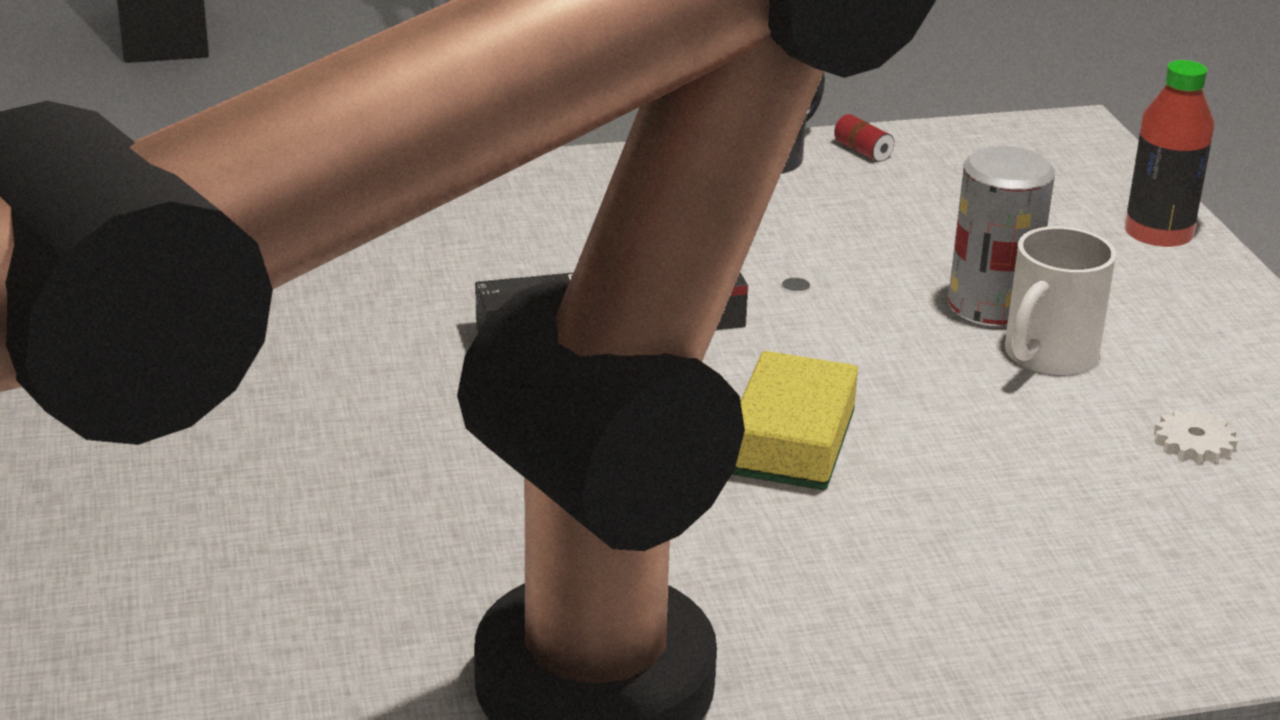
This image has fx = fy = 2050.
Prompt: Any idea how wide the mug at <1059, 300> is in meters?
Response: 0.07 metres

Prompt: width check, the bottle at <1171, 160> vs 0.038 metres: is it wider
Reply YES or NO.
Response: YES

Prompt: I'd like the real length of the mug at <1059, 300>, please. [meters]
Response: 0.11 metres

Prompt: The bottle at <1171, 160>, length end to end in meters?
Response: 0.15 metres

